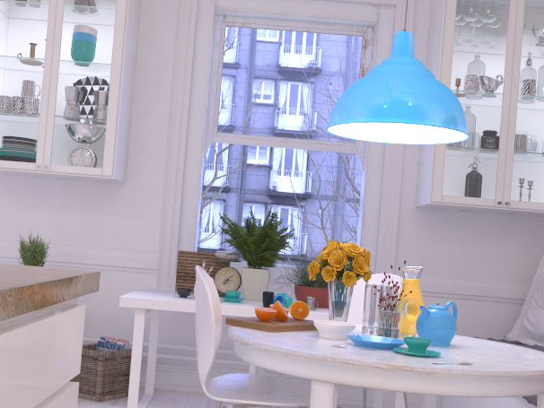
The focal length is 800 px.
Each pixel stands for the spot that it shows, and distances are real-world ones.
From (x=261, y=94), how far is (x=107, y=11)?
1110 millimetres

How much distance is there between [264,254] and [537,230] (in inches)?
70.9

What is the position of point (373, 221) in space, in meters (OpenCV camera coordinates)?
(0.63, 0.11, 4.97)

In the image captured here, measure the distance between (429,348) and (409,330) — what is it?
274 millimetres

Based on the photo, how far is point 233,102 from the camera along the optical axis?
16.7 ft

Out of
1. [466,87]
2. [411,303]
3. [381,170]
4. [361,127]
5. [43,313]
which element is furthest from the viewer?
[381,170]

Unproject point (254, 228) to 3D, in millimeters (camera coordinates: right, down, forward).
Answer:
(-94, 130, 4255)

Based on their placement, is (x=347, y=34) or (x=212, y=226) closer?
(x=347, y=34)

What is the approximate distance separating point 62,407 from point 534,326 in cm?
356

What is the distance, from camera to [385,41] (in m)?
5.02

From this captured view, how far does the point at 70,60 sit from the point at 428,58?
2141 mm

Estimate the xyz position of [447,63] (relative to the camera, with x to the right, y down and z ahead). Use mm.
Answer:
(994, -799, 4584)

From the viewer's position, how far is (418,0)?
16.4ft

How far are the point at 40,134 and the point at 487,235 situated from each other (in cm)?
274

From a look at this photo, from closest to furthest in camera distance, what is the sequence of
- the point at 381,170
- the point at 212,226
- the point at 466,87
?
the point at 466,87 → the point at 381,170 → the point at 212,226

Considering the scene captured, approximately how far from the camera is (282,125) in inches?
201

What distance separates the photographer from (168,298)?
158 inches

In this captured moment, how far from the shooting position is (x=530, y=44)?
460 cm

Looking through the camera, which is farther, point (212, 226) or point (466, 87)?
point (212, 226)

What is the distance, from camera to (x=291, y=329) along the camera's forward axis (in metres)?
2.84

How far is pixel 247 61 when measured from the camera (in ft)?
16.8

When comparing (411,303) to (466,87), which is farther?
(466,87)

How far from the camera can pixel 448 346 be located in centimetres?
278
